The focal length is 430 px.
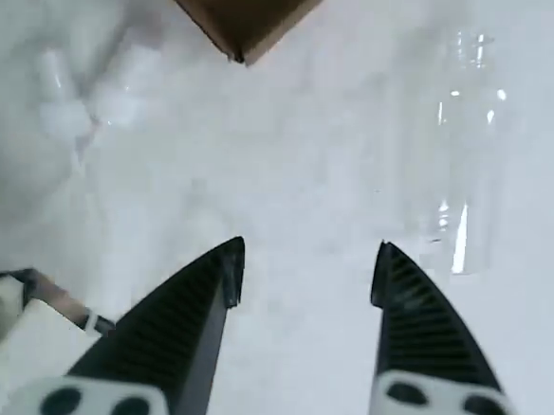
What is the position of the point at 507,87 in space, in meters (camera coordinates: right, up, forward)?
(0.121, 0.063, 0.225)

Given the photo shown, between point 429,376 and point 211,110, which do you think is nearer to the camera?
point 429,376

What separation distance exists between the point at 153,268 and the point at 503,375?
245mm

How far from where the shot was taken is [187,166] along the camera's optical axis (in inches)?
9.14

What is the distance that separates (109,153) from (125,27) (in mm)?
65

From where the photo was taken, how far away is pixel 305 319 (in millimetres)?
270

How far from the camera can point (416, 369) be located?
83mm

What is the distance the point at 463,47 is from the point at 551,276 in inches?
6.08

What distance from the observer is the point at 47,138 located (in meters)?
0.223

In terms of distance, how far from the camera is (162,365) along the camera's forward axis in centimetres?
8.7

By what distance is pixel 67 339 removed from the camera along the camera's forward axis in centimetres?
25.5

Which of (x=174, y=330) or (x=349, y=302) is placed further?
(x=349, y=302)

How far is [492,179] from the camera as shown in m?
0.243

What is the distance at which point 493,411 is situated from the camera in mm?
73

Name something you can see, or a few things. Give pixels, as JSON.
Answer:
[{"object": "clear bottle", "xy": [462, 208]}]

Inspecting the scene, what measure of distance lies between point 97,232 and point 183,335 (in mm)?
169

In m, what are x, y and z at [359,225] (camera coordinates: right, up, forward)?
(0.048, -0.011, 0.249)

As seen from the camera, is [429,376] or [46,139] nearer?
[429,376]
